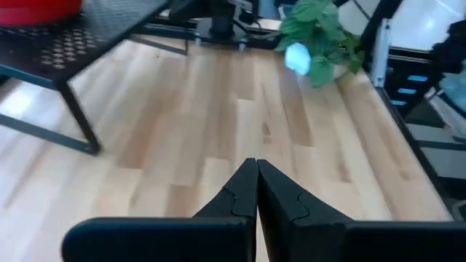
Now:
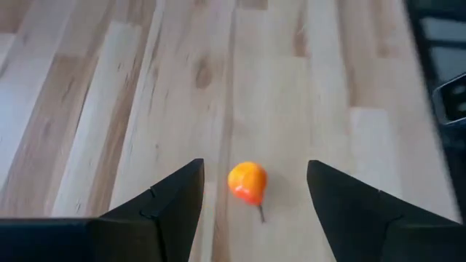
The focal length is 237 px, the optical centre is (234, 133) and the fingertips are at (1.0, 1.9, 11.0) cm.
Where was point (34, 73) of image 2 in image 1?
[157, 200]
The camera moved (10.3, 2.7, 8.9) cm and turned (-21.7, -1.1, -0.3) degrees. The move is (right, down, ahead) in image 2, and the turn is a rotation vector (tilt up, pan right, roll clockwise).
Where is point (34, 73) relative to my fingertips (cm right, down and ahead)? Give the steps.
Match in image 1: (157, 200)
Lens distortion: small
With the camera's turn undone = (157, 200) rotated by (21.7, 1.1, 0.3) degrees = (164, 108)
Parallax in x = 164 − 34 = 130 px
Pixels from centre = 164 − 234 = -70 px
Depth = (focal length × move right − pixels from centre × move ahead) ÷ parallax = (237 × 10.3 − (-70) × 8.9) ÷ 130 = (2441.1 − (-623)) ÷ 130 = 3064.1 ÷ 130 = 23.6 cm
Right of the camera ≈ -20.3 cm
Down from the camera ≈ -6.0 cm
Offset = (right, down, depth) − fingertips = (-20.3, -6.0, 23.6) − (1.0, 1.9, 11.0) = (-21.3, -7.9, 12.6) cm
Would closing now pinch that exact spot? no
